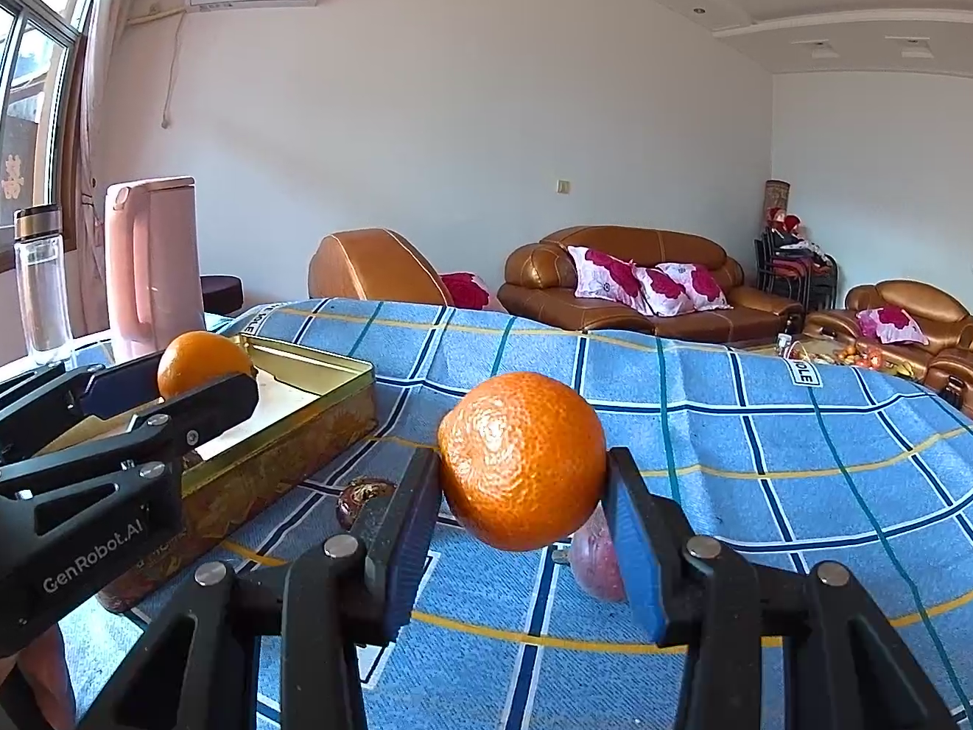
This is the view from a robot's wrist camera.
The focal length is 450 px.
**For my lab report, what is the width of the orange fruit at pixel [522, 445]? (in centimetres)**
4.0

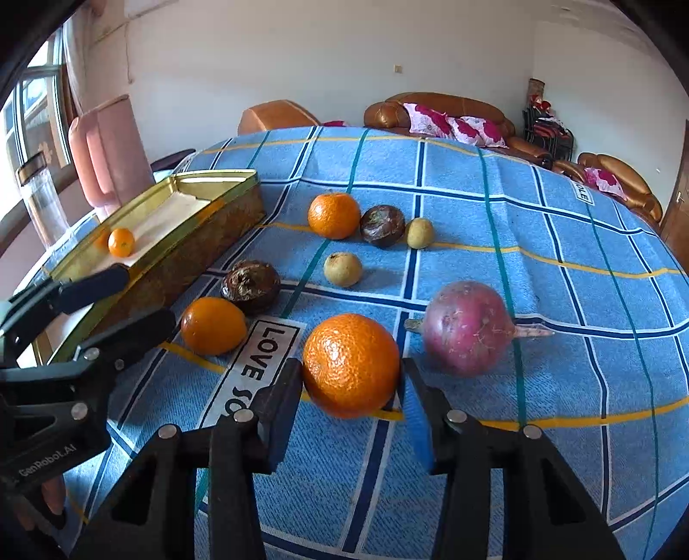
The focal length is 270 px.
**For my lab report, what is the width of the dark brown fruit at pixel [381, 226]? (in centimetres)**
3.9

